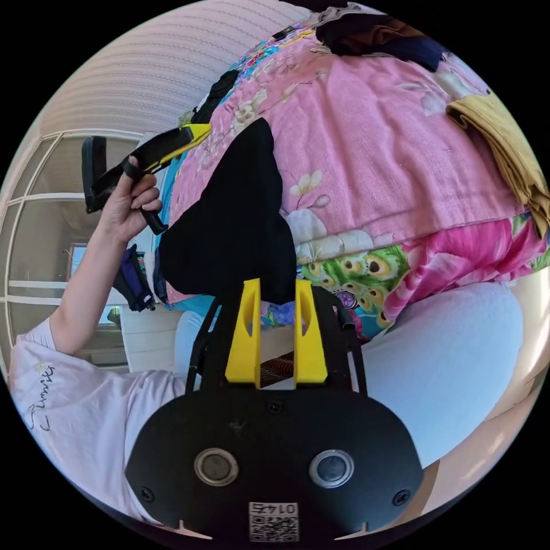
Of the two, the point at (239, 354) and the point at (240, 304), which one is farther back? point at (240, 304)
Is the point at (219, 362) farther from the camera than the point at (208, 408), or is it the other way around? point at (219, 362)
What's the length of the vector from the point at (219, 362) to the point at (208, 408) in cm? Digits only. 2.3
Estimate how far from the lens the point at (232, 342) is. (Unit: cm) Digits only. 7.2
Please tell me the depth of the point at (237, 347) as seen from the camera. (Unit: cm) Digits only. 7.0
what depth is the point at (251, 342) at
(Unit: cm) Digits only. 7.3
